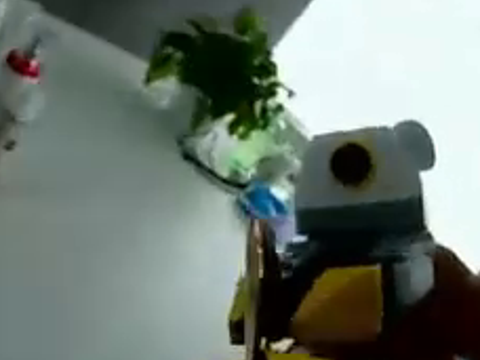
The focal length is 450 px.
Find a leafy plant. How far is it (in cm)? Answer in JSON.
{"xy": [222, 62], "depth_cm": 114.7}
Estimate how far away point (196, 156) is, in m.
1.065
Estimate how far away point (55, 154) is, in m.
0.585
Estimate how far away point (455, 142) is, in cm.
231.7
